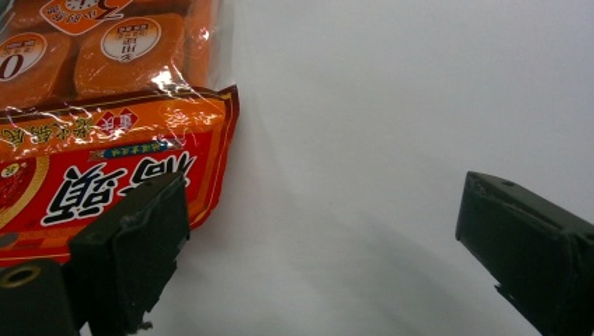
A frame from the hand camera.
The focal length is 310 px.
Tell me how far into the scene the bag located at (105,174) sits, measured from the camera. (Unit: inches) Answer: Maybe 5.5 in.
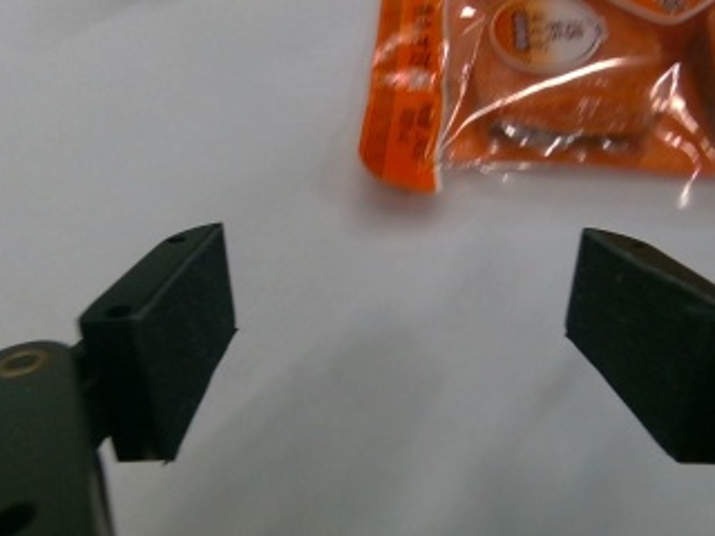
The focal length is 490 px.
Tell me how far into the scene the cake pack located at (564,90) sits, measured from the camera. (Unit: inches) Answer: Maybe 6.5 in.
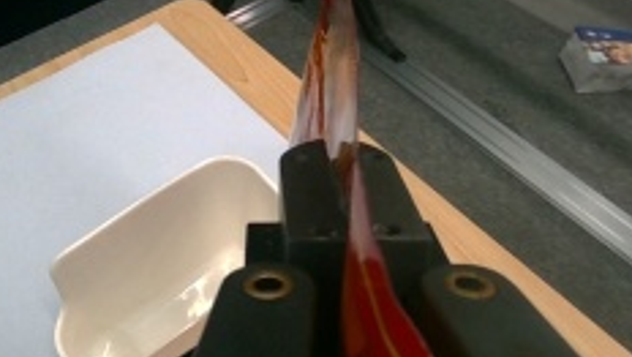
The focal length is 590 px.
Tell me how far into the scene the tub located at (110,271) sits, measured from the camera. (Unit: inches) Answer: Maybe 13.0 in.
